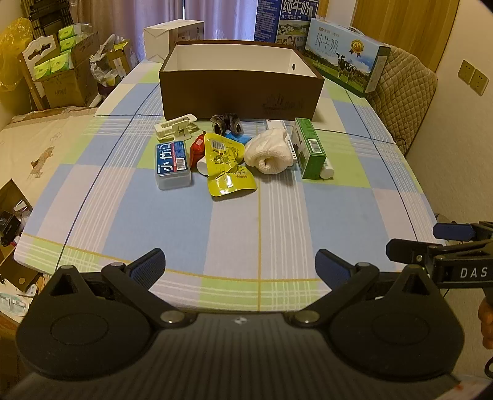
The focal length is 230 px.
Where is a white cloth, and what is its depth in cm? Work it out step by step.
Position in the image: (267, 152)
Endpoints: (244, 158), (289, 147)
Size in the image = √((289 − 244)² + (158 − 147)²) = 46 px
Real size ≈ 7.4 cm
Distance = focal length × real size / size in the image = 230 × 7.4 / 46 = 37.0 cm
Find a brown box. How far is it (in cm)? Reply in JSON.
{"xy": [206, 78], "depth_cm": 40.5}
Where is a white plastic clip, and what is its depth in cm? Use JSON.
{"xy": [173, 130], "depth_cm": 41.6}
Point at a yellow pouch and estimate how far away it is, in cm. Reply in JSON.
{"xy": [228, 177], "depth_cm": 35.7}
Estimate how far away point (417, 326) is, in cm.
4.3
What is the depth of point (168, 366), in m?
0.040
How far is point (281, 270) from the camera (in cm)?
29.0
